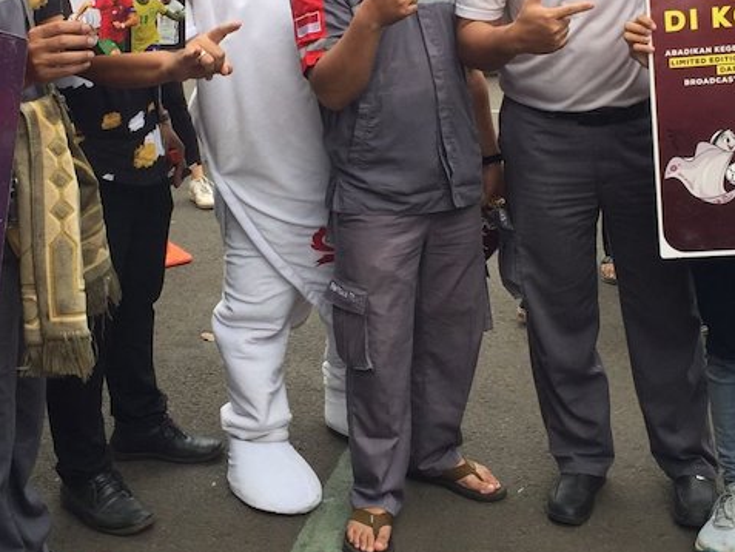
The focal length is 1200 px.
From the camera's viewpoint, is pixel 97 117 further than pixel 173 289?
No

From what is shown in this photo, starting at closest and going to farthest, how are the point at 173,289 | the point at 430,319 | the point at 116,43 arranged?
the point at 116,43
the point at 430,319
the point at 173,289

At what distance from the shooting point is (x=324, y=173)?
345cm

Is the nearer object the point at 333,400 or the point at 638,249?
the point at 638,249

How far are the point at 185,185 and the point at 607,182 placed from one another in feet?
14.0

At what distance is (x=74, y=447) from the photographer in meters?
3.47

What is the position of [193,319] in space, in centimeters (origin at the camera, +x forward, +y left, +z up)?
(511, 74, -18)

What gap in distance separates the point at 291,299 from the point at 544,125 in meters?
0.92

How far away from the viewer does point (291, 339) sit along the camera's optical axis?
4.76 meters

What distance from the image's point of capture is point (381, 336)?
128 inches

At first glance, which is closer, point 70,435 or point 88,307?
point 88,307

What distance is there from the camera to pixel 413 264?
129 inches

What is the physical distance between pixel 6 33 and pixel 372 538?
171 centimetres

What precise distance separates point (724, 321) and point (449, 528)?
3.14ft

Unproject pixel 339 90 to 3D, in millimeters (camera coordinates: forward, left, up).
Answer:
(3033, 71, 473)

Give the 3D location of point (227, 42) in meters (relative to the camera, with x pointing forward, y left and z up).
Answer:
(3.33, 0.39, 0.66)

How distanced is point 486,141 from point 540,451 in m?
1.05

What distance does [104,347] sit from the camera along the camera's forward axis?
143 inches

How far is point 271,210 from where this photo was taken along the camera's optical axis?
345 centimetres

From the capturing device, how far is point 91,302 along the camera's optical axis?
2827mm

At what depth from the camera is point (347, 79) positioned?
2.99 metres

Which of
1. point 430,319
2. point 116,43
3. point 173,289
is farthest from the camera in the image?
point 173,289

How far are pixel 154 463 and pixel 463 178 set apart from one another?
141 centimetres
